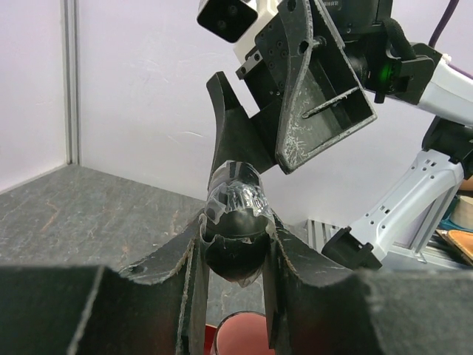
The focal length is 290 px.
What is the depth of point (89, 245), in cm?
55.5
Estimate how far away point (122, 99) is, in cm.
79.2
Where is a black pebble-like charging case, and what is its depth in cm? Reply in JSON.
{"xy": [235, 226], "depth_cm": 9.7}
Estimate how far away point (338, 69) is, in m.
0.19
